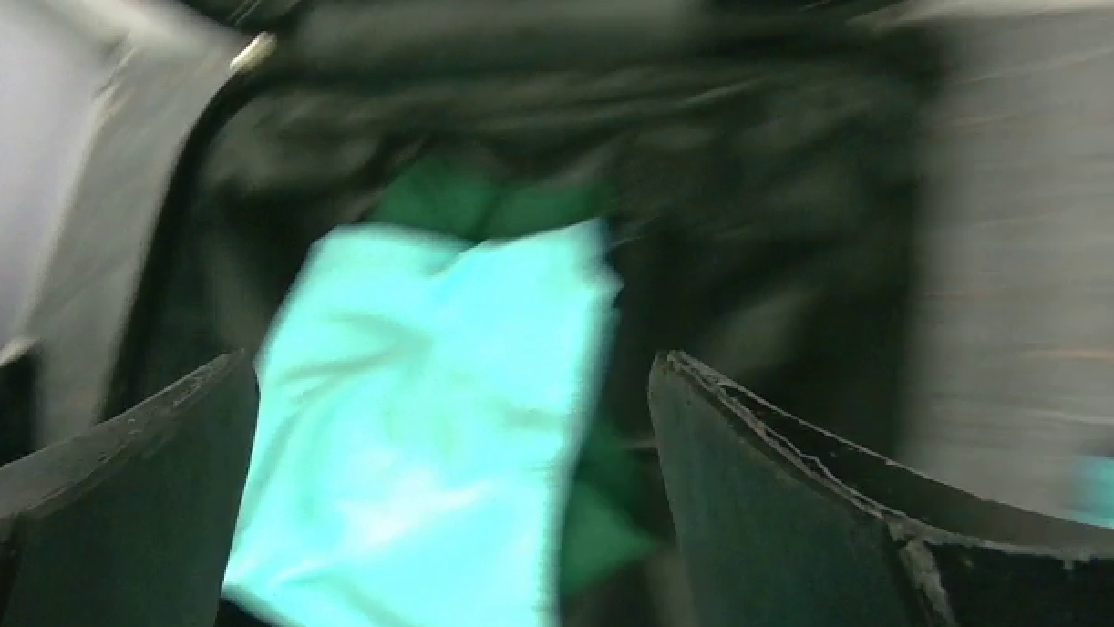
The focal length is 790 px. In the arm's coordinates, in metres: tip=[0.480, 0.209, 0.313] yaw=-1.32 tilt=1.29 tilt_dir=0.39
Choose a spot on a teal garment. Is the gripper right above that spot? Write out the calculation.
Teal garment: at (433, 352)
Going straight down, the gripper lands at: (708, 506)
Error right in the picture: about -0.126 m
Error up in the picture: about 0.080 m
Picture right, in the arm's axes = (cos(yaw), sin(yaw)) = (cos(-1.32), sin(-1.32)) = (0.248, -0.969)
Picture up, in the arm's axes = (-sin(yaw), cos(yaw)) = (0.969, 0.248)
Move = error right * picture right + error up * picture up = -0.126 * (0.248, -0.969) + 0.080 * (0.969, 0.248) = (0.046, 0.142) m
Target = tip + move = (0.480, 0.209) + (0.046, 0.142) = (0.526, 0.351) m
Length of the move = sqrt(0.046^2 + 0.142^2) = 0.149 m
Lined up (within 0.02 m)? 0.149 >= 0.02, so no
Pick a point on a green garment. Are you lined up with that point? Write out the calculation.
Green garment: at (443, 201)
Going straight down, the gripper lands at: (708, 506)
Error right in the picture: about -0.128 m
Error up in the picture: about 0.178 m
Picture right, in the arm's axes = (cos(yaw), sin(yaw)) = (cos(-1.32), sin(-1.32)) = (0.248, -0.969)
Picture up, in the arm's axes = (-sin(yaw), cos(yaw)) = (0.969, 0.248)
Move = error right * picture right + error up * picture up = -0.128 * (0.248, -0.969) + 0.178 * (0.969, 0.248) = (0.141, 0.168) m
Target = tip + move = (0.480, 0.209) + (0.141, 0.168) = (0.621, 0.377) m
Length of the move = sqrt(0.141^2 + 0.168^2) = 0.219 m
Lined up (within 0.02 m)? 0.219 >= 0.02, so no
